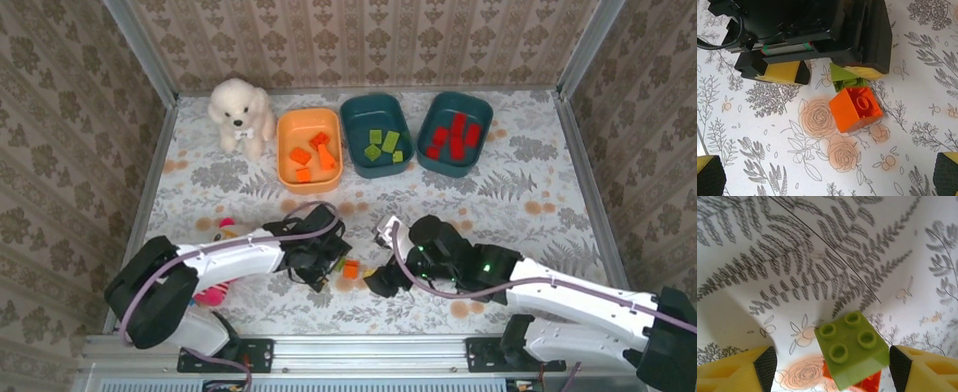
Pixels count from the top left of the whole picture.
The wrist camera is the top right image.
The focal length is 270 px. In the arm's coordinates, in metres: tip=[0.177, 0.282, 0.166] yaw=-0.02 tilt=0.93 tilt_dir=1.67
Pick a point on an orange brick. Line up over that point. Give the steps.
Orange brick: at (856, 108)
Spot straight below the gripper: (855, 187)
Gap right in the image: about 0.006 m
Gap up in the image: about 0.062 m
Image right, in the arm's axes = (cos(yaw), sin(yaw)) = (cos(-0.02), sin(-0.02)) = (1.000, -0.020)
Image up, in the arm's axes = (-sin(yaw), cos(yaw)) = (0.020, 1.000)
Move = gap right * image right + gap up * image up = 0.006 * (1.000, -0.020) + 0.062 * (0.020, 1.000) = (0.007, 0.062) m
Target = tip + move = (0.177, 0.282) + (0.007, 0.062) = (0.184, 0.344) m
Distance to move = sqrt(0.007^2 + 0.062^2) = 0.062 m
Lined up already (within 0.02 m)? 0.062 >= 0.02, so no
